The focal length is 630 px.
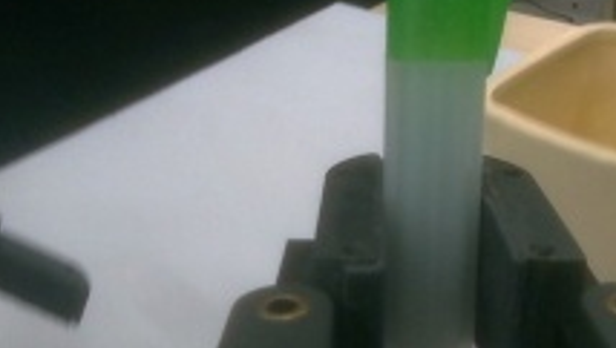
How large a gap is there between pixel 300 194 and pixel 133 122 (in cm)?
18.5

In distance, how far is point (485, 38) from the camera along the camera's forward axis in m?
0.081

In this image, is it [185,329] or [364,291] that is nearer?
[364,291]

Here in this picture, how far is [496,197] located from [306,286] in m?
0.030

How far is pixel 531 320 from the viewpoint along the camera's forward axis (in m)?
0.072

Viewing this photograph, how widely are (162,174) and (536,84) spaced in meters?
0.276

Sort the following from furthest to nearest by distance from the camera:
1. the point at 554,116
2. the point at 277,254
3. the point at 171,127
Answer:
1. the point at 171,127
2. the point at 277,254
3. the point at 554,116

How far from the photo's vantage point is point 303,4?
3.394 ft

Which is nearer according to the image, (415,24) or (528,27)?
(415,24)

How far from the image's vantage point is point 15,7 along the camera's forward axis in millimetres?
712

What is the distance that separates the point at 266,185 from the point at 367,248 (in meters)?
0.324

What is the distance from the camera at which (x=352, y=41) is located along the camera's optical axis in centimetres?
54.0

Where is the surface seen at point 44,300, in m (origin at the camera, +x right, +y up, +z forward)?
(-0.098, -0.048, 0.247)

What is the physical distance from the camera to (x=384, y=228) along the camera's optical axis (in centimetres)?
8.4

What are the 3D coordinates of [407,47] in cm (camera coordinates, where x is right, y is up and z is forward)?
(1.3, 1.7, 8.2)

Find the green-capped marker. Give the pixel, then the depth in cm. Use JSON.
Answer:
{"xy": [436, 208], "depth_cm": 8.4}

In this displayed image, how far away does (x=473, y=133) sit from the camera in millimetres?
84

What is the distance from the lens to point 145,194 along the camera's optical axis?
1.382 ft
